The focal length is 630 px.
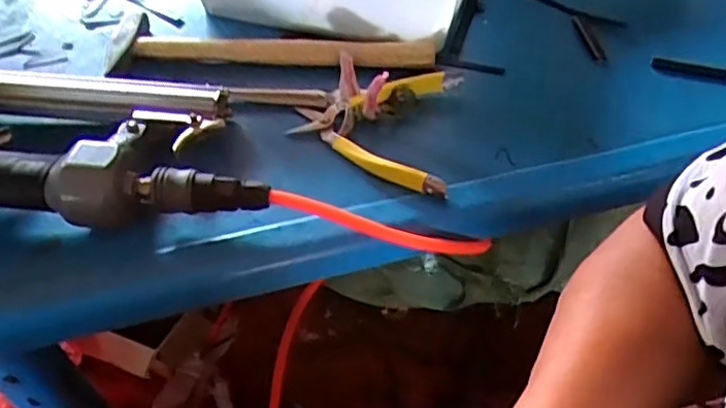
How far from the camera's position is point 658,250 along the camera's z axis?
0.316 m

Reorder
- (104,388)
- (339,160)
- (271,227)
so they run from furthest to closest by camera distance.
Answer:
(104,388)
(339,160)
(271,227)

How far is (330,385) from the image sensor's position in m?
0.857

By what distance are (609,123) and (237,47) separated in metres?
0.344

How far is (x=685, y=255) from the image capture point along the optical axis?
29.4 centimetres

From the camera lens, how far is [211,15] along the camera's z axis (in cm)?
60.0

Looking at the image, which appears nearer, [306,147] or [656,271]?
[656,271]

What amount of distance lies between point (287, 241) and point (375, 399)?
50.8 cm

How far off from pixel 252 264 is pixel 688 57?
41.9cm

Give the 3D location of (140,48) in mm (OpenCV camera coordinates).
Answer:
(-193, -135, 544)

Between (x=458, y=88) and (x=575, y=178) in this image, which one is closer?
(x=575, y=178)

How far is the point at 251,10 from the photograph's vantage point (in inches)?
23.04

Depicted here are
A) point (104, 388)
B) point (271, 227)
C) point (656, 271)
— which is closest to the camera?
point (656, 271)

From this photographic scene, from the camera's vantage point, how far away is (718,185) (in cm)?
27.5

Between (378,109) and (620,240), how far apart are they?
8.49 inches

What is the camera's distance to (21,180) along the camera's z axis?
0.393m

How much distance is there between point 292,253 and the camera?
0.409 metres

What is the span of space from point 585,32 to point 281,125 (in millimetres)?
324

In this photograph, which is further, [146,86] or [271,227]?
[146,86]

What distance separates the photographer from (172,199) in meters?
0.394

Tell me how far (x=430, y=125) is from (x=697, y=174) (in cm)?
23.0

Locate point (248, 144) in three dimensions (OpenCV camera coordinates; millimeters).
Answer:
(-88, -46, 481)

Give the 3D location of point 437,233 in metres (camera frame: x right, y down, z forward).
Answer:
(0.051, 0.020, 0.424)
